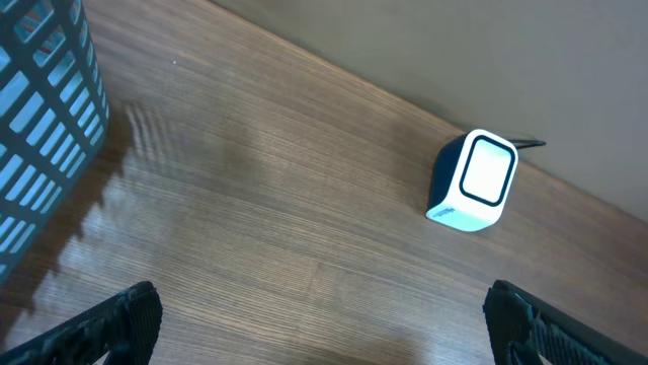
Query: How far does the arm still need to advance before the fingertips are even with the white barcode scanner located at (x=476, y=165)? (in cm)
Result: About 32.3 centimetres along the axis.
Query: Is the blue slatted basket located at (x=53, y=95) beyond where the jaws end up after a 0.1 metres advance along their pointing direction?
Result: yes
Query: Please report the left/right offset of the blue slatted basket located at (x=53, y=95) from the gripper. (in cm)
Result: Around 18.3 centimetres left.
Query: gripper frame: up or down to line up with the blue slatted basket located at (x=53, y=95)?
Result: Move the gripper up.
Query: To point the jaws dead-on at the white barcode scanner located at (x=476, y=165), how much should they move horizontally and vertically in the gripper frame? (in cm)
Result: It's 19.8 centimetres right and 9.5 centimetres down.
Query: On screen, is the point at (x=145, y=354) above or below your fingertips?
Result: The point at (x=145, y=354) appears below the fingertips in the image.
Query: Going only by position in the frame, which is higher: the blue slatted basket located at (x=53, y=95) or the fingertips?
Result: In the frame, the blue slatted basket located at (x=53, y=95) appears higher than the fingertips.
